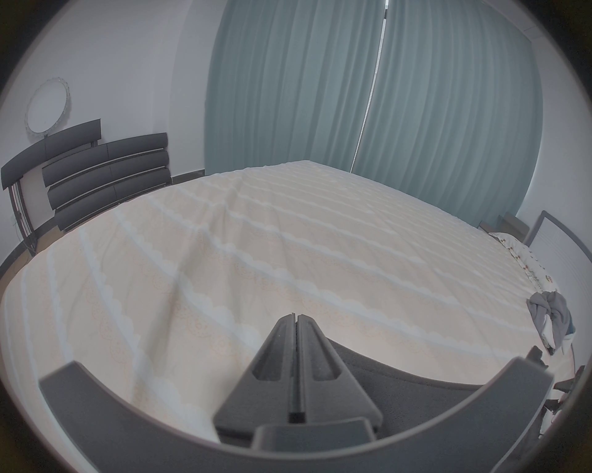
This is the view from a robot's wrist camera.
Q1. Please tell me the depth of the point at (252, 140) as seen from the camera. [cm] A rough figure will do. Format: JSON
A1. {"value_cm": 139}

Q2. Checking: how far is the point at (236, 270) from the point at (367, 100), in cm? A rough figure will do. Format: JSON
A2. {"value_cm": 139}

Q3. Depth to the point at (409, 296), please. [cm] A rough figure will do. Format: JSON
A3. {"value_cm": 18}

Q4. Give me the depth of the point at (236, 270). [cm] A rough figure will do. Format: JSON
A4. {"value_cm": 17}

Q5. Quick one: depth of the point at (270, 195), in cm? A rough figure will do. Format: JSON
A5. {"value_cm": 38}

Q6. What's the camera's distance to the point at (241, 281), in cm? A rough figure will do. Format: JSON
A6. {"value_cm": 16}

